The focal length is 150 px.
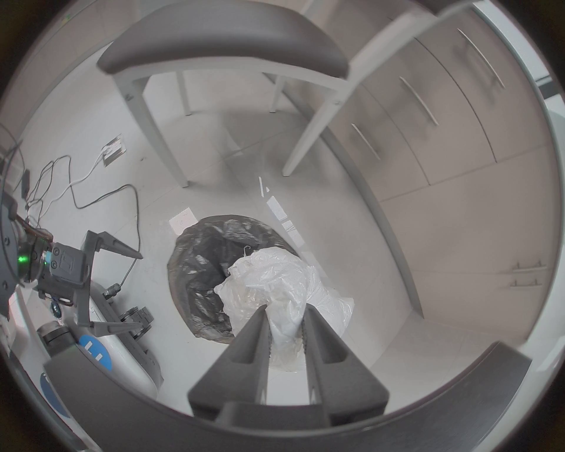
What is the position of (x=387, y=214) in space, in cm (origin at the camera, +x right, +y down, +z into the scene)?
(43.7, -5.0, 56.1)

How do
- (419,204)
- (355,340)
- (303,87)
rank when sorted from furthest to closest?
(355,340)
(303,87)
(419,204)

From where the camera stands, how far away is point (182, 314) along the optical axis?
20.4 cm

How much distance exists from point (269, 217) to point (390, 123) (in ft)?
1.650

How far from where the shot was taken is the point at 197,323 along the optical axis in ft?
0.691

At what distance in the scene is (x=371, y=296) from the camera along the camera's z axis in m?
0.629

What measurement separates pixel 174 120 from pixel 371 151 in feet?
2.551

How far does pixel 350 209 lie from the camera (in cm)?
64.7

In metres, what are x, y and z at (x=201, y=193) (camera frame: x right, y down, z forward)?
(-0.275, -0.113, 0.473)

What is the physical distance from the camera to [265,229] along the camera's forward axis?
270mm

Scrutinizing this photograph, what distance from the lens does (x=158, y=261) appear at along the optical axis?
0.401 m

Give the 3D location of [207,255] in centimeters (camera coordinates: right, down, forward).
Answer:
(-13.3, 5.1, 25.0)

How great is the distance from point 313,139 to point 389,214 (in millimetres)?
444

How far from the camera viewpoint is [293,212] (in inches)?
22.17

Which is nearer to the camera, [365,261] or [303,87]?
[303,87]

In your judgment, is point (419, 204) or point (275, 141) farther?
point (275, 141)

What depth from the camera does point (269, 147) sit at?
1.870 feet

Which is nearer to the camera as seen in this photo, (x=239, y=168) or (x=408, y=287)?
(x=239, y=168)

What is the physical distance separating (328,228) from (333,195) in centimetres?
14.5

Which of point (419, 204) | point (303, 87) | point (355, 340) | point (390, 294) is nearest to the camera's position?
point (419, 204)

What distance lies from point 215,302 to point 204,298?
0.080 ft

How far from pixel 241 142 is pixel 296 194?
296 millimetres

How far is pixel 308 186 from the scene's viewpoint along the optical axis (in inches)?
23.48
